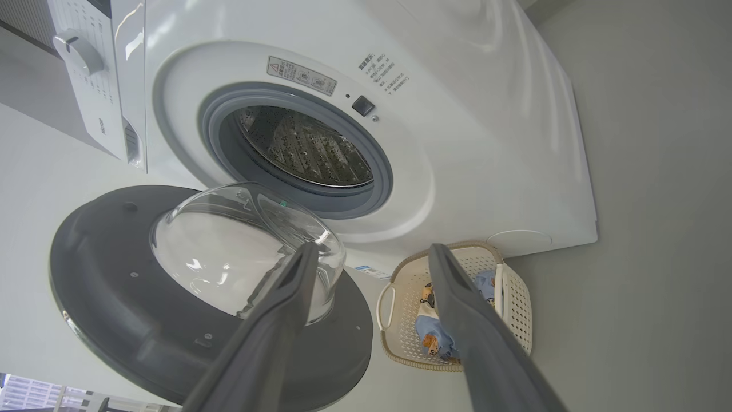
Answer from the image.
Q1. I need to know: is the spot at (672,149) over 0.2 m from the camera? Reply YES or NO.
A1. YES

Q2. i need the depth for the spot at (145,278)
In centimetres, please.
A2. 29.7 cm

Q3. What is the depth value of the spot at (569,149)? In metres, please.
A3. 0.492 m

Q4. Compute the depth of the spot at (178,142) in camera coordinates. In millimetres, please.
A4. 510 mm

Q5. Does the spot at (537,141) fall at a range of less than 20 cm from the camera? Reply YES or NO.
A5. NO

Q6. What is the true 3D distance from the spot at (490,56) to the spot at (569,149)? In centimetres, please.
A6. 25.0 cm

